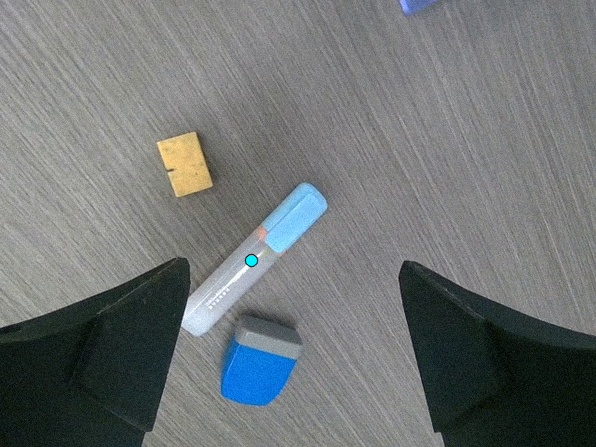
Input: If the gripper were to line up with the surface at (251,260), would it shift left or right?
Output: left
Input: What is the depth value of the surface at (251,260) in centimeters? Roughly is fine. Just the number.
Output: 22
